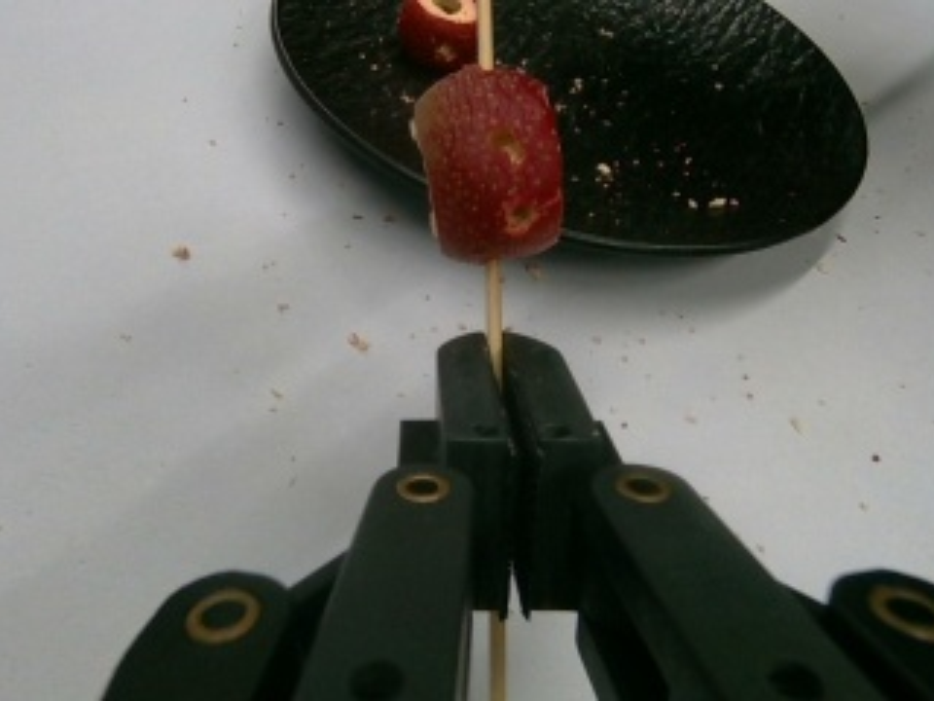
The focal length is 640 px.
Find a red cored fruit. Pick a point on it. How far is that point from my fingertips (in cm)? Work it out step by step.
Where the fingertips would meet: at (480, 392), depth ≈ 11.4 cm
Red cored fruit: at (483, 112), depth ≈ 7.8 cm
Forward = object depth − fingertip depth = 7.8 − 11.4 = -3.6 cm
Right of the fingertips ≈ -0.3 cm
Down from the fingertips ≈ -3.7 cm
Total distance = √(forward² + right² + down²) = √((-3.6)² + (-0.3)² + (-3.7)²) = 5.2 cm
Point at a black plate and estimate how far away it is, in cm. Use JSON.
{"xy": [716, 138], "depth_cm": 22.1}
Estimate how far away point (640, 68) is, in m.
0.24
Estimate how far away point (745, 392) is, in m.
0.17
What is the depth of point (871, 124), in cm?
26.6
